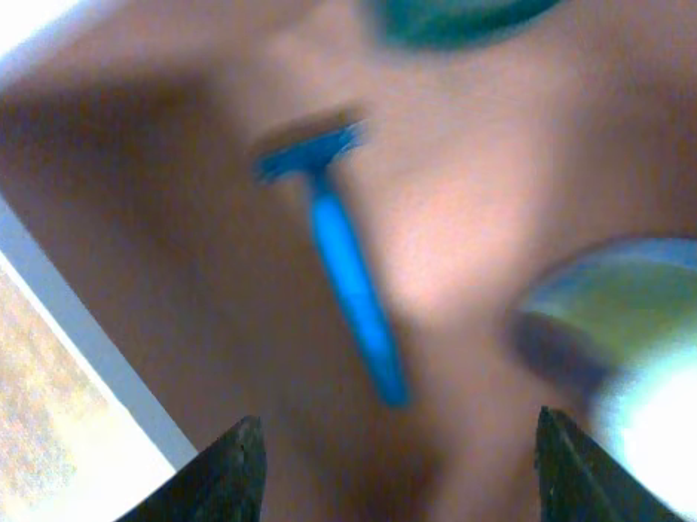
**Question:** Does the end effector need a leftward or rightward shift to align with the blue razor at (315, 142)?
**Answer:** Looks like left.

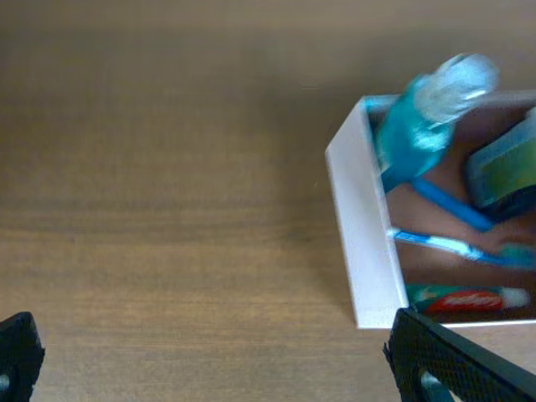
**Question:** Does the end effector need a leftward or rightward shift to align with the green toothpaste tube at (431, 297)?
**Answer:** Looks like right.

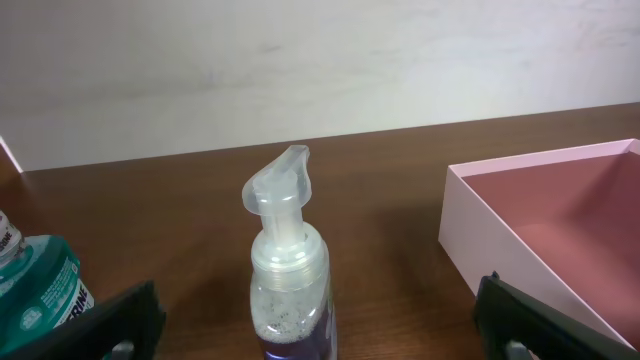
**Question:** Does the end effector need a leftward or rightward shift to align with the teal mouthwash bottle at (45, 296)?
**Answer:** Looks like left.

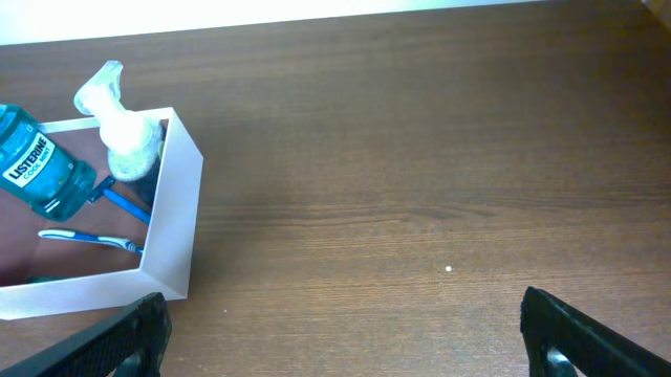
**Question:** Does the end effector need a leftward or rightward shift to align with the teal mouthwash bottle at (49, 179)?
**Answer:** Looks like left.

